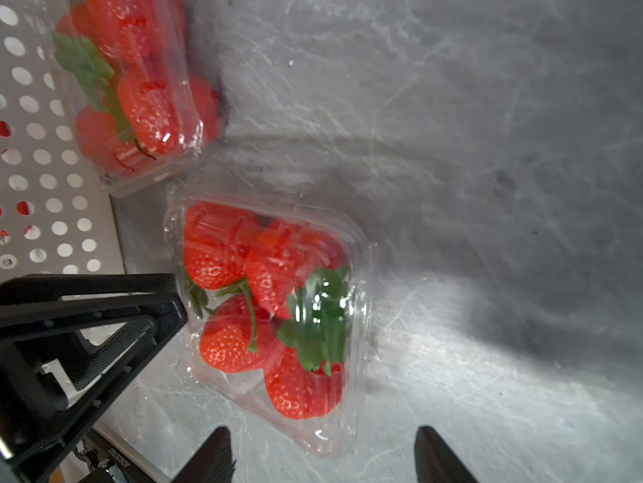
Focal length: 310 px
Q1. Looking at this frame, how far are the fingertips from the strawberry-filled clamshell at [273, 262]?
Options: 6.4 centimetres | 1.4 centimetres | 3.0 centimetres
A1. 6.4 centimetres

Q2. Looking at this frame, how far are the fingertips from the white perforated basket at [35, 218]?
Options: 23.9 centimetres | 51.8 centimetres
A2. 23.9 centimetres

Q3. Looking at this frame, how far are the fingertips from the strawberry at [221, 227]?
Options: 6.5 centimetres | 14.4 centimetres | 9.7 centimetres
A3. 9.7 centimetres

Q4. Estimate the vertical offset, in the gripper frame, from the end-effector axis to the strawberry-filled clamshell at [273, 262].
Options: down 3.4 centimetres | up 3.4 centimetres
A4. up 3.4 centimetres

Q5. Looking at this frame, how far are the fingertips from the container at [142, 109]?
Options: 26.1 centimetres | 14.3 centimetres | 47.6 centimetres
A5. 14.3 centimetres

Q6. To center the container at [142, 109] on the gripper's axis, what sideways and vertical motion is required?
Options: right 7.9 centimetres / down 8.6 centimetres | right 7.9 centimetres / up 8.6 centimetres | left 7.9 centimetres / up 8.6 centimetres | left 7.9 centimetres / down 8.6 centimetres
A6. left 7.9 centimetres / up 8.6 centimetres

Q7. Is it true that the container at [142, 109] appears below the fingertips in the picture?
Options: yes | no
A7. no

